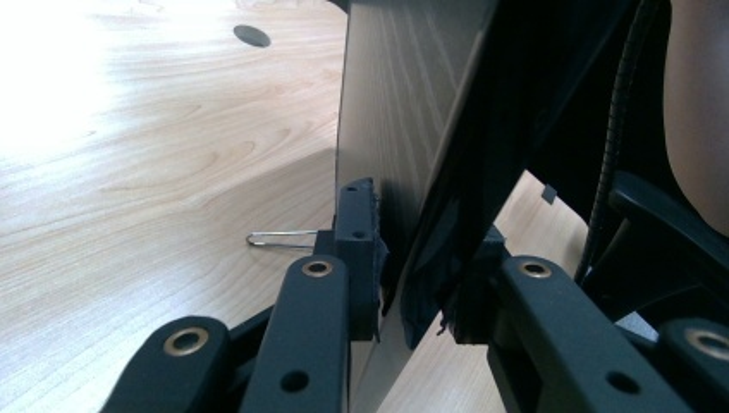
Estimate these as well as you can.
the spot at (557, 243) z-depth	503 mm
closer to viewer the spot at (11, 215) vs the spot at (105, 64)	the spot at (11, 215)
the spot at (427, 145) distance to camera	71 mm
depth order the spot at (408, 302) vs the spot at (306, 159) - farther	the spot at (306, 159)
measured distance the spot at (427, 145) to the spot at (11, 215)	293 mm
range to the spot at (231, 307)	264 mm
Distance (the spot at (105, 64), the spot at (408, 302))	403 mm
